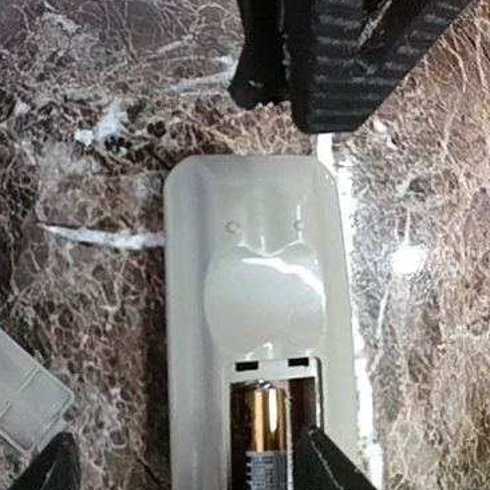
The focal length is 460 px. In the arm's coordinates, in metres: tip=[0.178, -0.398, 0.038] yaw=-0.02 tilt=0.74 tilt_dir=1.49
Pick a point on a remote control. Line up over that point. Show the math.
Remote control: at (249, 275)
Spot straight below the gripper: (187, 446)
Error right in the picture: about 0.015 m
Error up in the picture: about 0.041 m
Picture right, in the arm's axes = (cos(yaw), sin(yaw)) = (cos(-0.02), sin(-0.02)) = (1.000, -0.020)
Picture up, in the arm's axes = (-sin(yaw), cos(yaw)) = (0.020, 1.000)
Move = error right * picture right + error up * picture up = 0.015 * (1.000, -0.020) + 0.041 * (0.020, 1.000) = (0.016, 0.041) m
Target = tip + move = (0.178, -0.398) + (0.016, 0.041) = (0.194, -0.357) m
Length of the move = sqrt(0.016^2 + 0.041^2) = 0.044 m
Lined up to begin with (within 0.02 m)? 0.044 >= 0.02, so no
